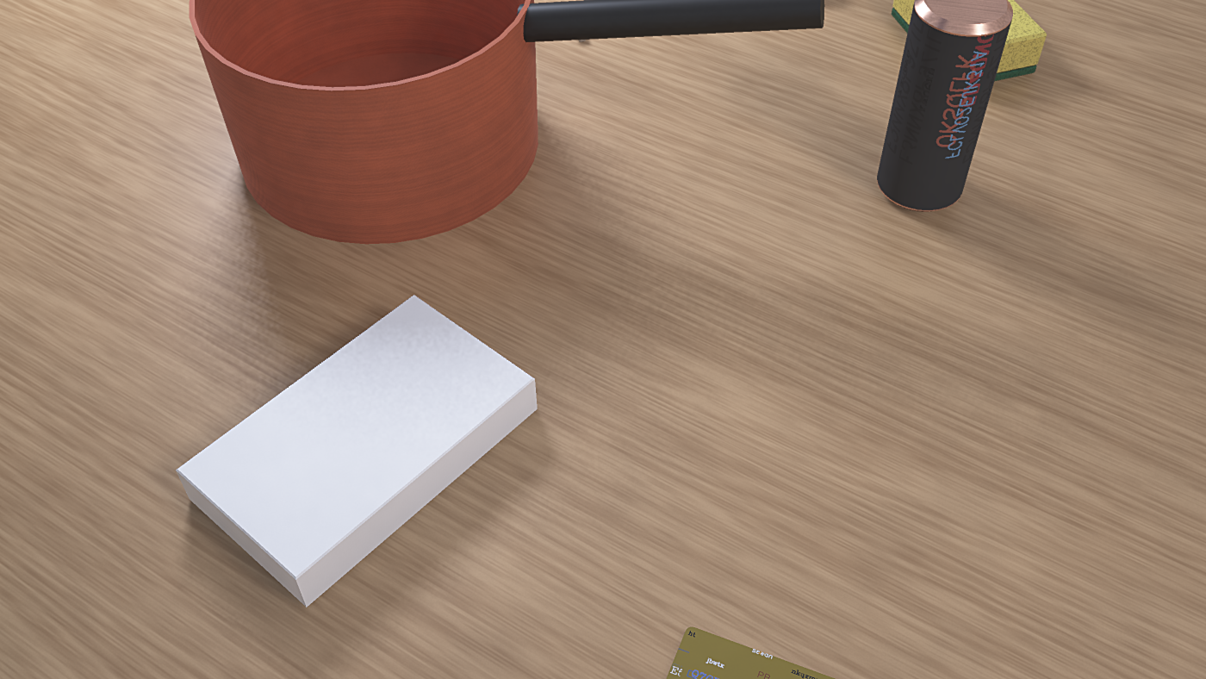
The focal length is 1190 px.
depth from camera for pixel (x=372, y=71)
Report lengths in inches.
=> 32.7 in
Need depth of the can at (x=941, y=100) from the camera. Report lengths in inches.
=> 26.3 in
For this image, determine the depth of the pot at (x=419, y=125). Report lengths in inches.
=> 26.0 in
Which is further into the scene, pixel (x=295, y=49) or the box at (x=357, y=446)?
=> pixel (x=295, y=49)
